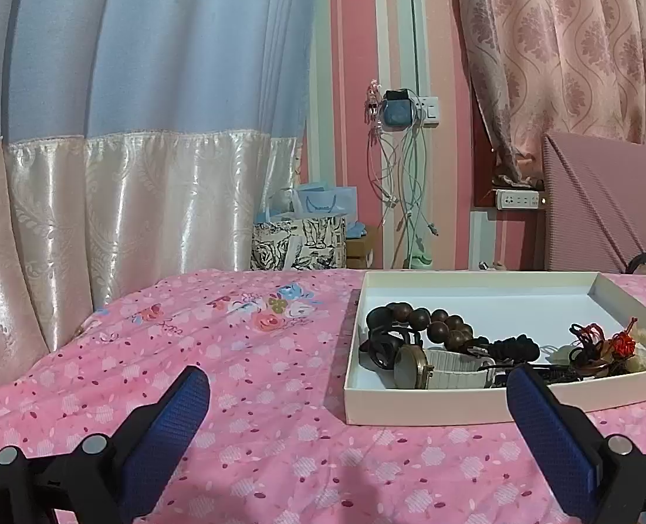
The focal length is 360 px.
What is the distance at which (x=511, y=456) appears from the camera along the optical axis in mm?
185

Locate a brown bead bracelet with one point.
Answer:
(433, 325)

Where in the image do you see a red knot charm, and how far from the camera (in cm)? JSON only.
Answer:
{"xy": [623, 344], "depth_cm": 23.4}

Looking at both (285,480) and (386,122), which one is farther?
(386,122)

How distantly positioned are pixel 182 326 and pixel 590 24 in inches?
55.13

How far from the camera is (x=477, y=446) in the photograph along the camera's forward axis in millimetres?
200

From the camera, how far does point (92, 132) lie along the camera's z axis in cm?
41.9

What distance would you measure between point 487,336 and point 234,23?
67.3cm

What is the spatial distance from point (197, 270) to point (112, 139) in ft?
0.963

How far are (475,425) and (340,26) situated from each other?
1.207 meters

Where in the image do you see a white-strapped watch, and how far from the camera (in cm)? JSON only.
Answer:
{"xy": [445, 369], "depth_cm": 26.1}

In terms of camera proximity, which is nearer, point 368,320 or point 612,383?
point 612,383

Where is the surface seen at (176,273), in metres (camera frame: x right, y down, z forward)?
(-0.270, 0.020, 0.628)

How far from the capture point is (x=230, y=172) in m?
0.637

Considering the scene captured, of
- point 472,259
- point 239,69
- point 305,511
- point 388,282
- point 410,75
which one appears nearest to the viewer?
point 305,511

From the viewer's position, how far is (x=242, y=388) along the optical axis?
0.283 m

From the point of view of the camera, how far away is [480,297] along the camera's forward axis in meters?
0.431

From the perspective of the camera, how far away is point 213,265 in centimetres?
65.8

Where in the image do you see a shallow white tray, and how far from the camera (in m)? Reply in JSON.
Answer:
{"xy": [474, 413], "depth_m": 0.219}

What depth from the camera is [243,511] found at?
16.6 cm

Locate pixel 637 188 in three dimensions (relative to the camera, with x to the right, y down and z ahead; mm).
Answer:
(1034, -255, 845)

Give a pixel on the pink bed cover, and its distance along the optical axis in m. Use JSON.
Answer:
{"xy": [239, 340], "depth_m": 0.353}
